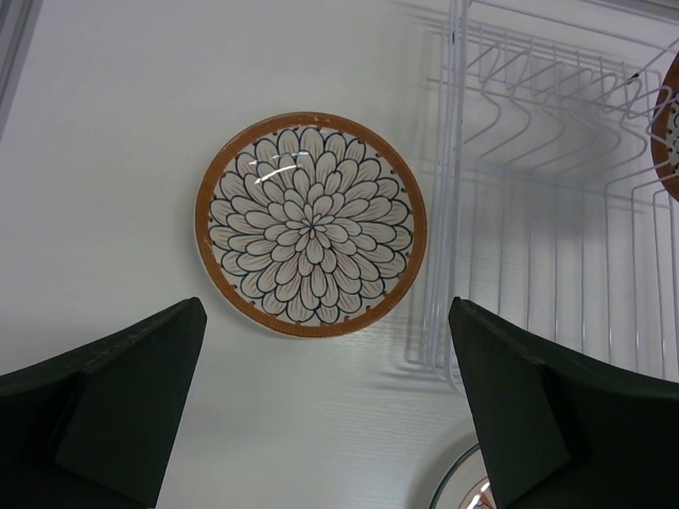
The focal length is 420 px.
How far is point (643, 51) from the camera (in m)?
0.519
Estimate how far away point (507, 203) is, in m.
0.442
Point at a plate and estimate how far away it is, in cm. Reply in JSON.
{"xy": [312, 217], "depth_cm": 39.2}
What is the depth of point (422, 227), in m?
0.385
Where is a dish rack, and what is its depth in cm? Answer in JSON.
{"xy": [555, 220], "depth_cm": 44.8}
